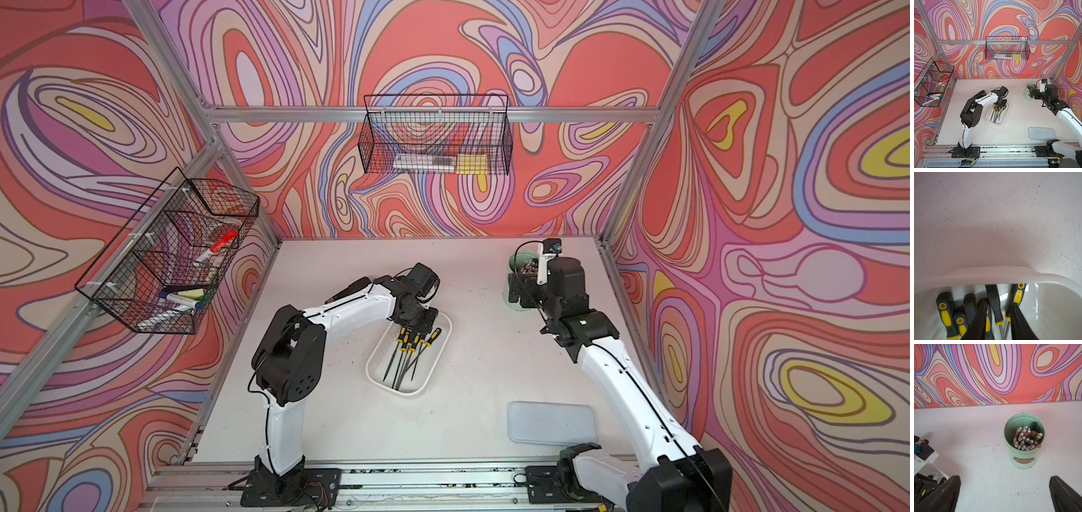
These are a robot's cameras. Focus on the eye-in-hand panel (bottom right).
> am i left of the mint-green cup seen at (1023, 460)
Yes.
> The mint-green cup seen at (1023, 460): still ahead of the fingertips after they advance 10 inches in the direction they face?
No.
